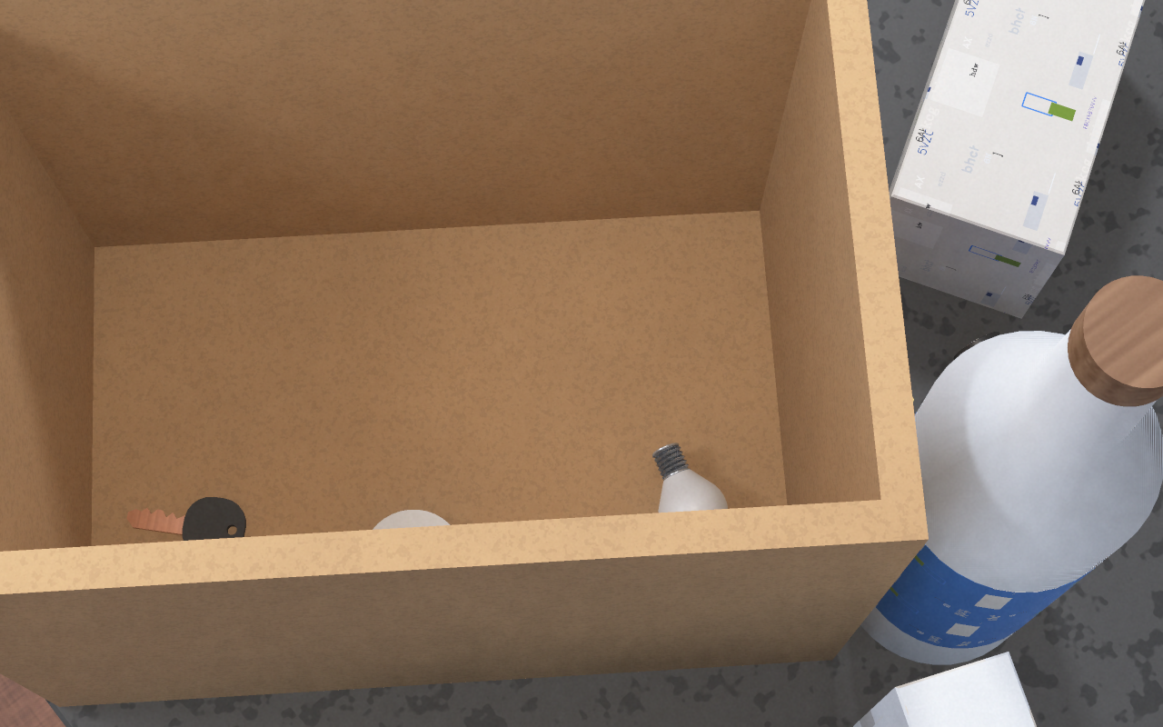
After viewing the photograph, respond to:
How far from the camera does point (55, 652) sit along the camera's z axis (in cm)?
66.6

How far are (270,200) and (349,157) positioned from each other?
5.2 centimetres

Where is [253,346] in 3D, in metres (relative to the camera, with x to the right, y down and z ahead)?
(-0.133, -0.007, 0.822)

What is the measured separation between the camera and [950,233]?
0.78m

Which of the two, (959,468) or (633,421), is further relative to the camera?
(633,421)

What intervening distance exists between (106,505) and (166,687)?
0.09 meters

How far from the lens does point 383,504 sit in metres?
0.80

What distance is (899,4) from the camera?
34.38 inches

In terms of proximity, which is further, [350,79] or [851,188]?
[350,79]

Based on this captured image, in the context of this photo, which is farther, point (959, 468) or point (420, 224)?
point (420, 224)

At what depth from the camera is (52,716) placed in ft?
5.56

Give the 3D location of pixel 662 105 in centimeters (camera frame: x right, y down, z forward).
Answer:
(3.0, -9.4, 73.5)

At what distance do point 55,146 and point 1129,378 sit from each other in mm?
409

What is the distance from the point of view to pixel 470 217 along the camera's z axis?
2.719ft

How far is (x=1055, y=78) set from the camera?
2.557 ft

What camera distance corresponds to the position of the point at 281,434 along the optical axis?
0.81m

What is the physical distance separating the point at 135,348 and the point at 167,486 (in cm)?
6.0
